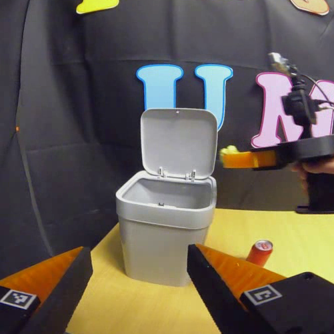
the round wooden table seen at (297, 251) distance from lens - 58.9 centimeters
viewer distance to the red pop can seen at (259, 252) - 49.8 centimeters
the spot at pixel (94, 236) distance from viewpoint - 96.9 centimeters
